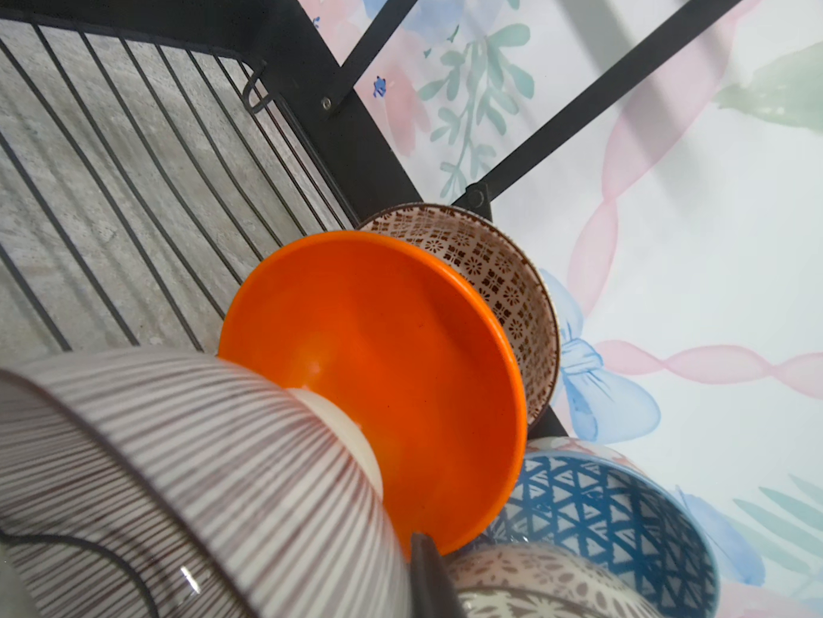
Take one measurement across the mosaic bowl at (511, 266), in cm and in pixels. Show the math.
True size: about 8.9 cm
Opposite edges: (409, 203), (558, 375)
Size in pixels = sqrt((558 - 409)^2 + (375 - 203)^2) = 228 px
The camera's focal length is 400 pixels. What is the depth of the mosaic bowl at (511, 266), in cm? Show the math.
Depth = focal length * true size / size in pixels = 400 * 8.9 / 228 = 15.6 cm
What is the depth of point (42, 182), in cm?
16.0
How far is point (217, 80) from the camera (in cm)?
25.1
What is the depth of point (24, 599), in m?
0.113
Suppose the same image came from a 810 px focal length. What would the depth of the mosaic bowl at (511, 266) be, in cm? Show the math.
Depth = focal length * true size / size in pixels = 810 * 8.9 / 228 = 31.6 cm
